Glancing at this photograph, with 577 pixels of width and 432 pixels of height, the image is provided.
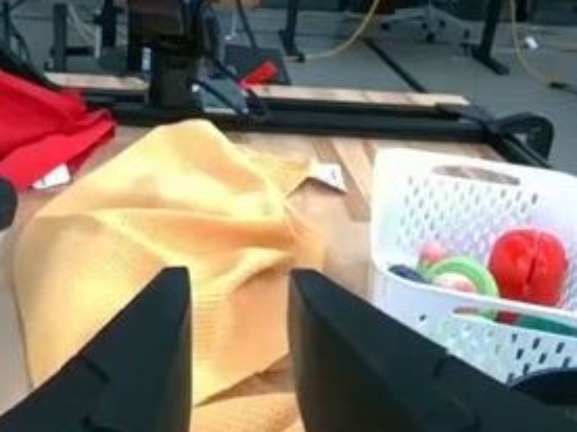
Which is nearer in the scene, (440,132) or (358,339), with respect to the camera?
(358,339)

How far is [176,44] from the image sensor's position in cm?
69.5

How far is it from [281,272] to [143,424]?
39.1cm

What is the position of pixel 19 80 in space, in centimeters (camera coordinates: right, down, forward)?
(-27.0, -13.7, 65.1)

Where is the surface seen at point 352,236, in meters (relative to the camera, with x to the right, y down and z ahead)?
(0.050, 0.016, 0.574)

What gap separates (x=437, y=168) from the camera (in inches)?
20.62

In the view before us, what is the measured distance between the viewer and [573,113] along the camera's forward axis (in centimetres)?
396.9

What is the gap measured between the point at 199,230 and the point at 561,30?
17.053 ft

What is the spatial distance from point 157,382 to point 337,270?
460 millimetres

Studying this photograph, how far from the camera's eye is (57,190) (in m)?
0.58

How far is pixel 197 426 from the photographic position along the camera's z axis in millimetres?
327

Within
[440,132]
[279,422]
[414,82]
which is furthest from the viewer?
[414,82]

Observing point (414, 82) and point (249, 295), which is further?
point (414, 82)

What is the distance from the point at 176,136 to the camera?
661 millimetres

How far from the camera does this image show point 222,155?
0.64m

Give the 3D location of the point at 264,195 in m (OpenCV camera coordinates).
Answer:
(-0.020, -0.017, 0.533)

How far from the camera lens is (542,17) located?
5.04m

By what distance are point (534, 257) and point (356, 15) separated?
14.210ft

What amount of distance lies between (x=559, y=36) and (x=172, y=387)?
18.036 feet

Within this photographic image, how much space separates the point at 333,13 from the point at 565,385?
4.49m

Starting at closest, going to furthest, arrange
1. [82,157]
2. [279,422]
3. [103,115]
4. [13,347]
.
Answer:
[279,422]
[13,347]
[82,157]
[103,115]

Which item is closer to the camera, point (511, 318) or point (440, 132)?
point (511, 318)

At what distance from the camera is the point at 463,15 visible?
4639 millimetres
